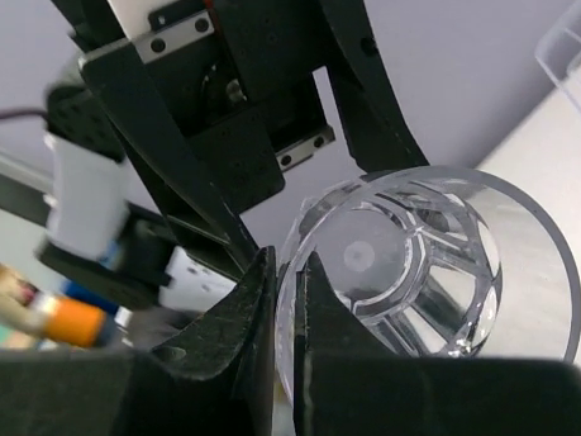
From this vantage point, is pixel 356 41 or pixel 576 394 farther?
pixel 356 41

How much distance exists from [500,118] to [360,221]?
58.0 centimetres

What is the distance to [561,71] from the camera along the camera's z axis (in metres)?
0.63

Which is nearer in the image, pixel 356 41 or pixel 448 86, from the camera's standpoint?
pixel 356 41

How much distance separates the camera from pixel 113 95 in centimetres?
18.2

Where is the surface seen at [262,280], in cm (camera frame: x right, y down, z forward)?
(-0.6, 1.4, 11.4)

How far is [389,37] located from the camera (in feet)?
2.09

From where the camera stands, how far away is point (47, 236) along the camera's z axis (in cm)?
48.4

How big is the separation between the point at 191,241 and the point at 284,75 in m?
0.09

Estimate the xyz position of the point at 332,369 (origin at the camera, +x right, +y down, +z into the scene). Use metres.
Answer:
(0.003, 0.010, 0.034)

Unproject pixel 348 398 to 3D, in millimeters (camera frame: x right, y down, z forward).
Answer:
(4, 12, 32)

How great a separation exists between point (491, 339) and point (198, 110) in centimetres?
15.7

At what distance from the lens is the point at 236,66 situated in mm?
212

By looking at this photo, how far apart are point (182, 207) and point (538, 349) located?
5.93 inches

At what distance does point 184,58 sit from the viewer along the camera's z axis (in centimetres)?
21.5

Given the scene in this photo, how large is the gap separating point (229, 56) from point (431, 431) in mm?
202

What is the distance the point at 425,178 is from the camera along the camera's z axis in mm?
183

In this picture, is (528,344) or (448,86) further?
(448,86)

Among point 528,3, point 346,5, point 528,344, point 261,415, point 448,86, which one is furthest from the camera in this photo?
point 448,86

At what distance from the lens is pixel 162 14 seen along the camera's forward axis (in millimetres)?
200

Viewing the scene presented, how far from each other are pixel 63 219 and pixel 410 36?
46.7 cm

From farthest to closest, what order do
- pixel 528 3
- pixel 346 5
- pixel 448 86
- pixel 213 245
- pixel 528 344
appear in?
pixel 448 86, pixel 528 3, pixel 213 245, pixel 346 5, pixel 528 344

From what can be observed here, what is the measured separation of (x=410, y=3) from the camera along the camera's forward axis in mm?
605
